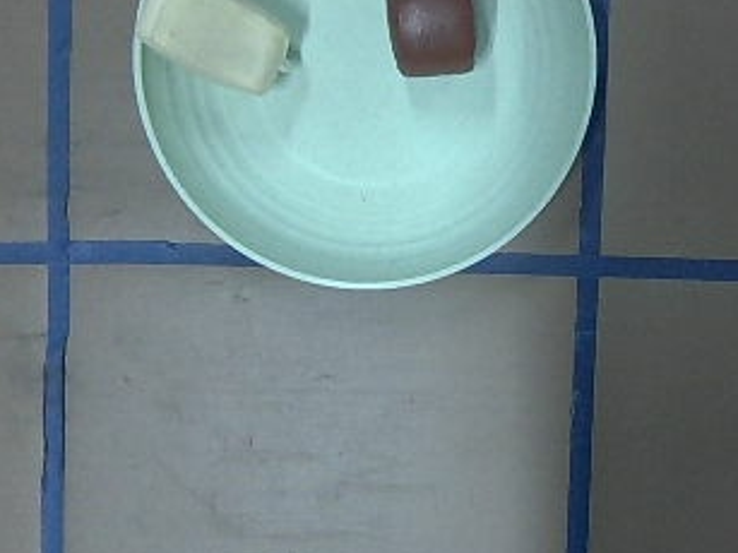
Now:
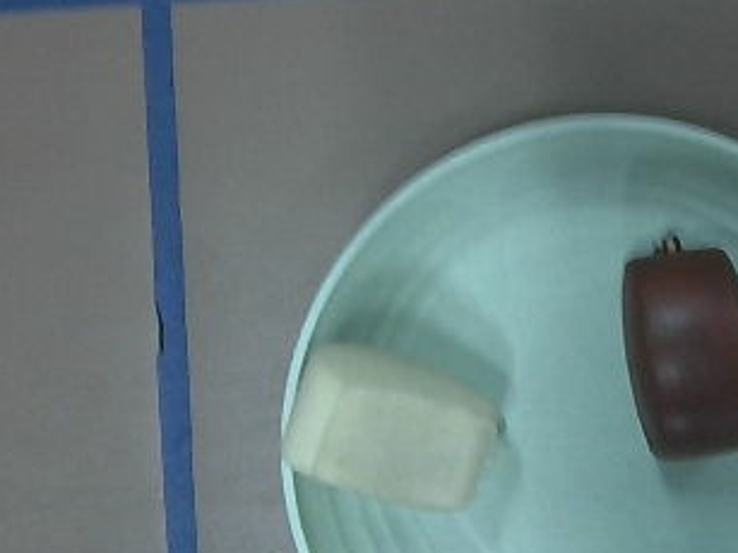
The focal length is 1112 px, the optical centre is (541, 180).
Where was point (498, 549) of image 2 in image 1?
[289, 141]
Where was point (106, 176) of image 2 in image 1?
out of view
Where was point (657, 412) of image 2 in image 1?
[402, 37]
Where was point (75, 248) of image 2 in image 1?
out of view
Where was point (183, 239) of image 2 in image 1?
out of view
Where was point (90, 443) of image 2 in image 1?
out of view
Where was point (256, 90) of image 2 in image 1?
out of view
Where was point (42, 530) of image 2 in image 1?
out of view
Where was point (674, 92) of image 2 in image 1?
out of view
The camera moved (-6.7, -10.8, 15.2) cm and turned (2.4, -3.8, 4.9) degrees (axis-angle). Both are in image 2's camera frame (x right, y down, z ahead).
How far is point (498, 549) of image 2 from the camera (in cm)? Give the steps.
In image 1: (289, 141)
Lens distortion: small
With the camera's turn undone = (289, 141) rotated by (-2.4, 3.8, -4.9) degrees = (365, 206)
Parallax in y = 206 - 549 = -343 px
Pixels from centre = 206 - 180 = 26 px
Depth = (focal length * move down - pixels from centre * move ahead) / parallax = (1112 * (-10.8) - 26 * 15.2) / (-343) = (-12009.6 - 395.2) / (-343) = -12404.8 / (-343) = 36.2 cm
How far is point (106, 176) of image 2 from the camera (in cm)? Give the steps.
In image 1: out of view, so can't triangulate
Depth ~ 37.2 cm
